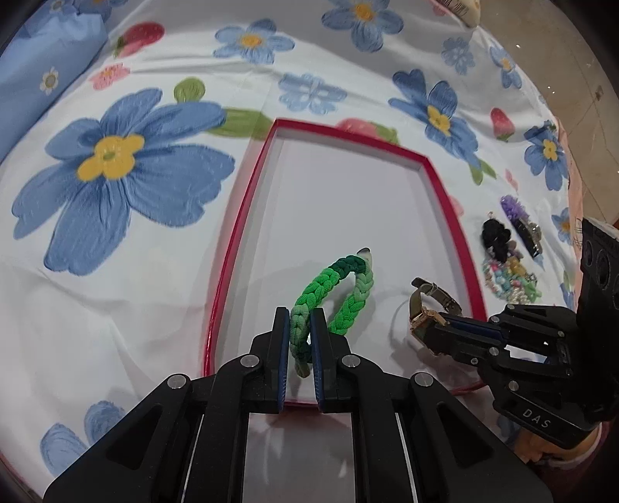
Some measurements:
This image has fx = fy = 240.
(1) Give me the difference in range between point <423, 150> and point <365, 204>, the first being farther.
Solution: 8.7 cm.
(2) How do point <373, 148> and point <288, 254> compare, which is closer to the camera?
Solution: Point <288, 254>.
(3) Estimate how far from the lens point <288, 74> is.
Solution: 31.4 cm.
